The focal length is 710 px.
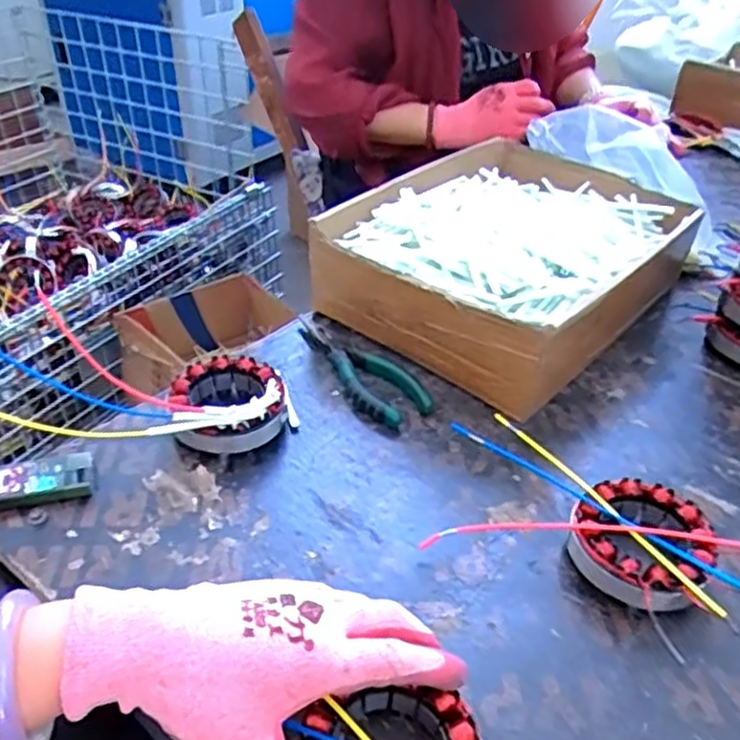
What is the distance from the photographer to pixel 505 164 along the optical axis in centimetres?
77.1

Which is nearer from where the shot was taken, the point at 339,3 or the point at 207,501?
the point at 207,501

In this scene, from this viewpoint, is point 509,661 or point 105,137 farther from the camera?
point 105,137

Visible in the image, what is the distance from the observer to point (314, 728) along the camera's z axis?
32.8cm

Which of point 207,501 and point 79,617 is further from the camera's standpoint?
point 207,501

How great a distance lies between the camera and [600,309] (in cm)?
55.0

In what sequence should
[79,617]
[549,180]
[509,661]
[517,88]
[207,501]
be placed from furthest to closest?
[517,88] > [549,180] > [207,501] > [509,661] > [79,617]

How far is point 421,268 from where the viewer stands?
578 mm

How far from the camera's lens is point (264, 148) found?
206.3 cm

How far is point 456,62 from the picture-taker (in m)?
0.989

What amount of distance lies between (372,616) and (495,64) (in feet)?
3.016

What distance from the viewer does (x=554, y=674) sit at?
39.0cm

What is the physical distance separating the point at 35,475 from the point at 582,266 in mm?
453

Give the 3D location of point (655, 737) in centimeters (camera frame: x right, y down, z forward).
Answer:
(14.9, 19.2, 36.5)

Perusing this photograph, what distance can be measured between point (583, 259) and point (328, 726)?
431mm

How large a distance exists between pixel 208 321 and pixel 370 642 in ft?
3.279

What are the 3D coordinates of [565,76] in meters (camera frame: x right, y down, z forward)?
(0.304, -0.458, 1.113)

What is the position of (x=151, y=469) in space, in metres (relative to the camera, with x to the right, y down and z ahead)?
(-0.154, 0.070, 0.494)

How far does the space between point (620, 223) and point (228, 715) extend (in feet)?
1.906

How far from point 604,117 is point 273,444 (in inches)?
20.34

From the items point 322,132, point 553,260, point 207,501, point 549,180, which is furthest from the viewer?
point 322,132

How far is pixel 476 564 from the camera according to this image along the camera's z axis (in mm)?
444

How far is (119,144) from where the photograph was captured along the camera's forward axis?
1.484m
